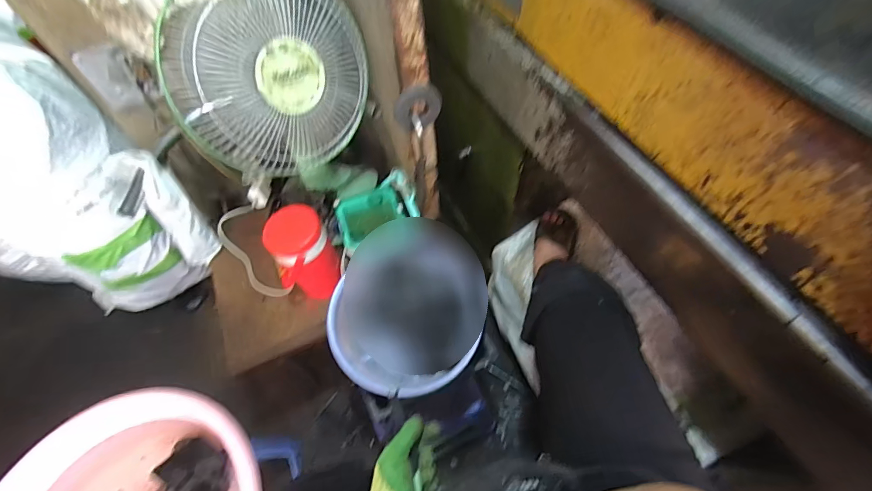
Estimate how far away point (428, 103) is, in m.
0.571
